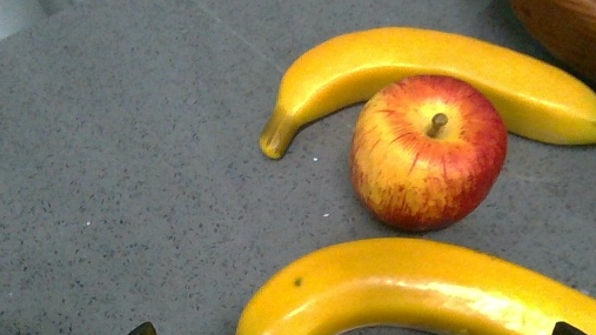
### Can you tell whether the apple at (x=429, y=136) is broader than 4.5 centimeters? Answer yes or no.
yes

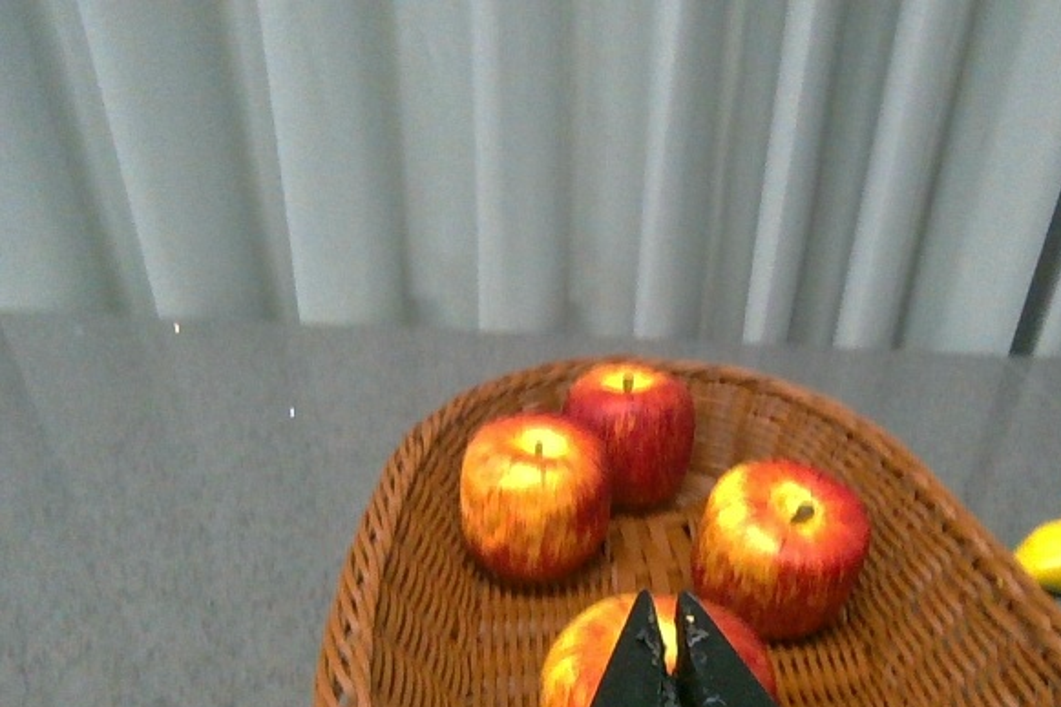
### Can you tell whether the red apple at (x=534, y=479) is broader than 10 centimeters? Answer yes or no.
no

